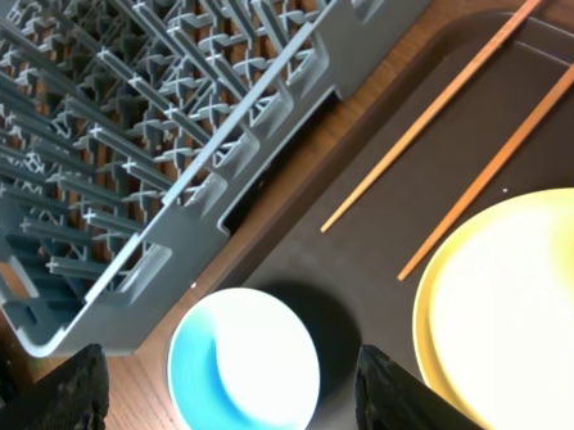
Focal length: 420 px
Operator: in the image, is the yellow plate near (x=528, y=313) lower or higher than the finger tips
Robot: Higher.
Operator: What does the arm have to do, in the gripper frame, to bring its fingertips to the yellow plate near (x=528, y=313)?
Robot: Right by 0.197 m, down by 0.092 m, forward by 0.153 m.
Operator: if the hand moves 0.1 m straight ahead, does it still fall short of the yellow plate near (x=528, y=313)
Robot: Yes.
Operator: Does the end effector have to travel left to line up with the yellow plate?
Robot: No.
